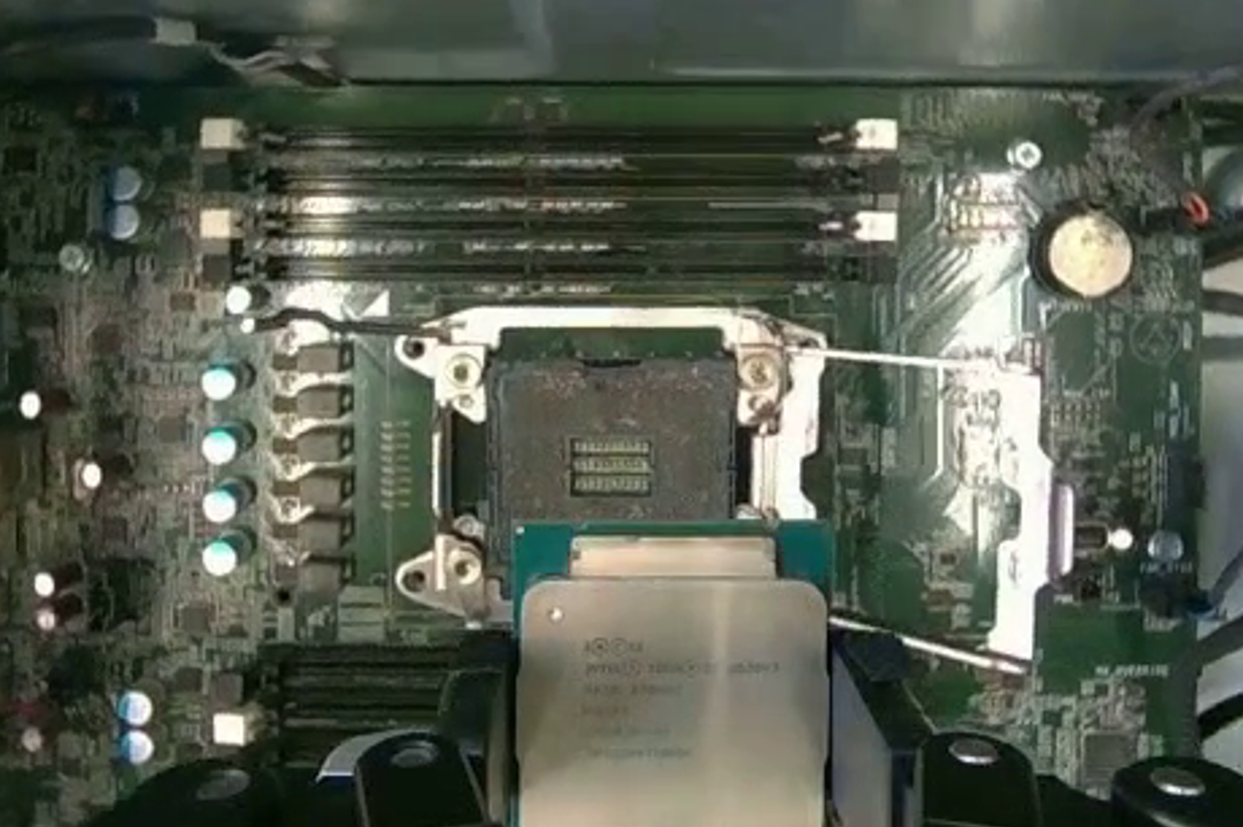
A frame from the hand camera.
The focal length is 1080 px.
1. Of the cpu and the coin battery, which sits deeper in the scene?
coin battery
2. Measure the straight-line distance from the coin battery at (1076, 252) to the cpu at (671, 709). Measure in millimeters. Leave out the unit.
161
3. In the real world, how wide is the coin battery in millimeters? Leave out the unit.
25
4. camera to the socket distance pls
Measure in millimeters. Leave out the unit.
256
